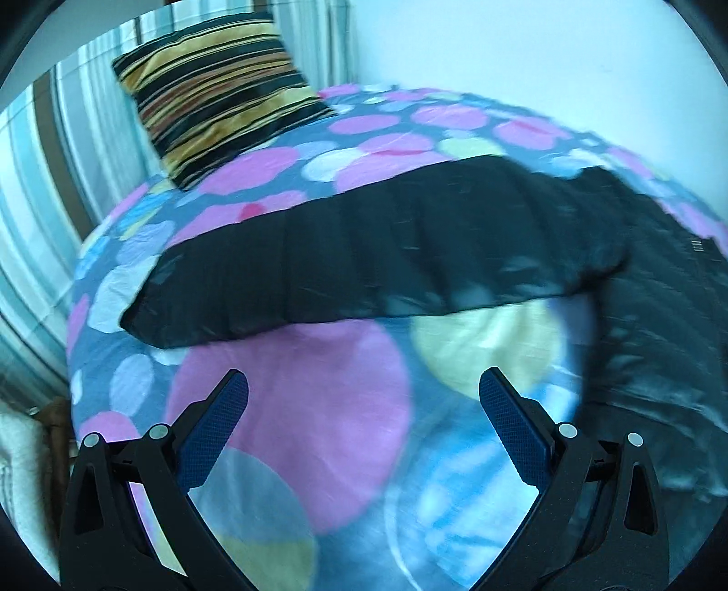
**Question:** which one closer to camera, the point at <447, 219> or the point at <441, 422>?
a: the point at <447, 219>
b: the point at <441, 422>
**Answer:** b

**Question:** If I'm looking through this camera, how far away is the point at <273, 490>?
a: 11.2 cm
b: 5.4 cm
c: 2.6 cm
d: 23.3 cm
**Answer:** a

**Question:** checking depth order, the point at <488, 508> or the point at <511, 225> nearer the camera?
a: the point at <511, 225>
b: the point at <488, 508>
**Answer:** b

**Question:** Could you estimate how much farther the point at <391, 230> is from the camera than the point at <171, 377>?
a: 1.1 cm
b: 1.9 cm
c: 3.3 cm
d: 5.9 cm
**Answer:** d

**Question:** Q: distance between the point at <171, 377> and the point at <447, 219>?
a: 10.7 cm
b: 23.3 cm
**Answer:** b

